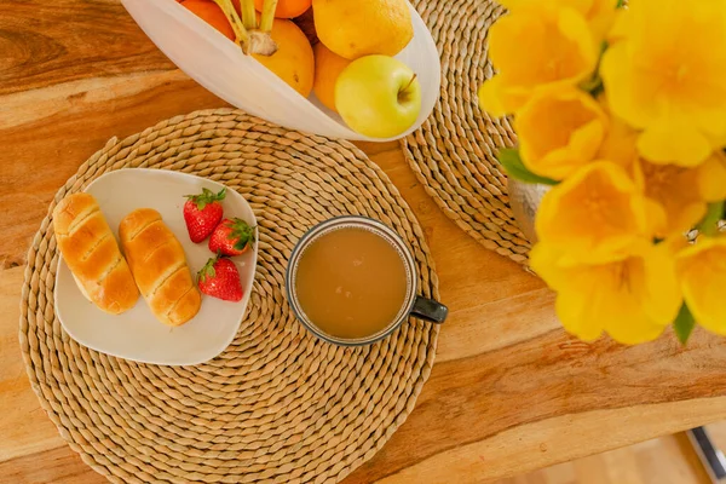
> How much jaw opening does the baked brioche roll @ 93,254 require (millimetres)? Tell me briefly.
43 millimeters
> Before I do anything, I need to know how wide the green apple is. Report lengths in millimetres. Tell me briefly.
68 millimeters, roughly.
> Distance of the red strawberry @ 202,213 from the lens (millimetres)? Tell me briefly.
Roughly 746 millimeters from the viewpoint.
